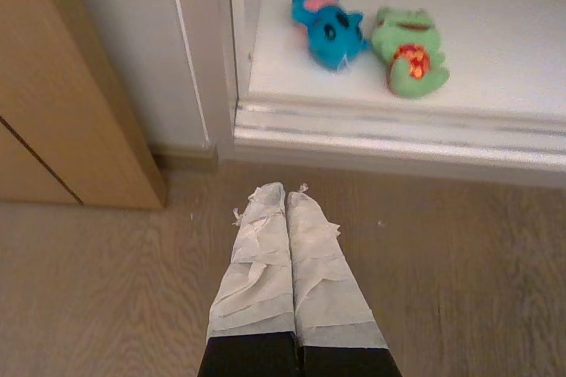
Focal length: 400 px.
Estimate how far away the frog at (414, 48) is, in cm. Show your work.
Actual span ≈ 11.3 cm
Edges: (378, 58), (440, 42)
Apparent span = √((440 − 378)² + (58 − 42)²) = 64 px
Distance = focal length × actual span ÷ apparent span = 400 × 11.3 ÷ 64 = 70.6 cm
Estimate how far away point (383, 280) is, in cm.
69.2
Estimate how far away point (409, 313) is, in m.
0.670
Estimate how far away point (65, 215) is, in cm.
75.6
